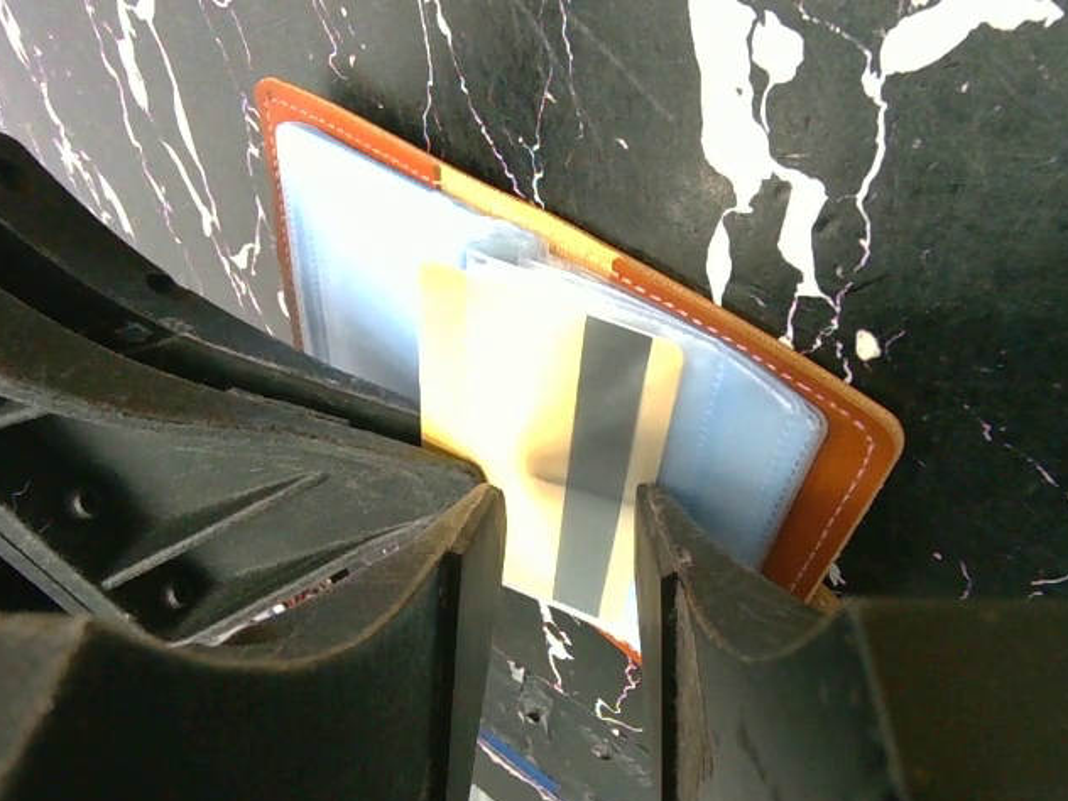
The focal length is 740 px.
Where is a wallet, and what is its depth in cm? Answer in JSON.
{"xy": [773, 448], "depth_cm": 12.2}
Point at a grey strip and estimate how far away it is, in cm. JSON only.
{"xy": [614, 347], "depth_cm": 13.2}
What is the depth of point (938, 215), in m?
0.094
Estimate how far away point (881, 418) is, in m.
0.112
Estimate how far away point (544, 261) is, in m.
0.136
